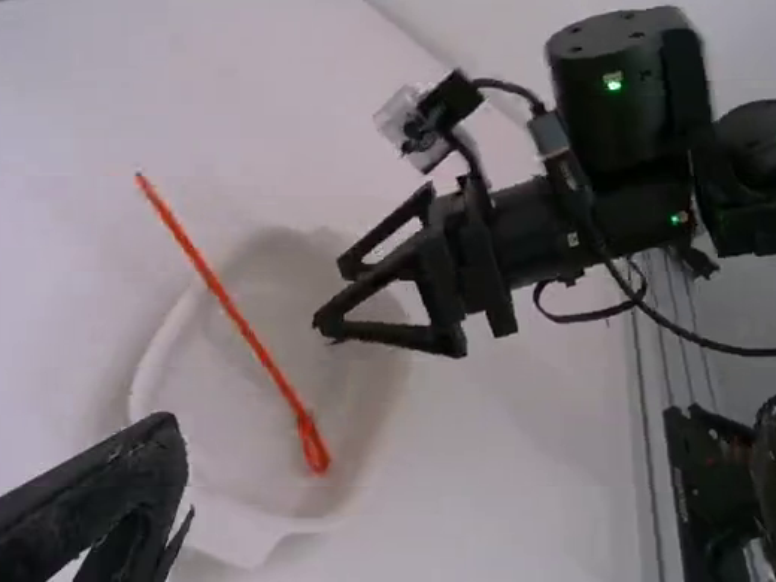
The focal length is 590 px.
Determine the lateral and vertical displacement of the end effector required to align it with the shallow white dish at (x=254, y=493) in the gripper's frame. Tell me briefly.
The gripper should go 0.120m to the left and 0.202m down.

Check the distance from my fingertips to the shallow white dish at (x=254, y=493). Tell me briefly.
I'd put it at 0.282m.

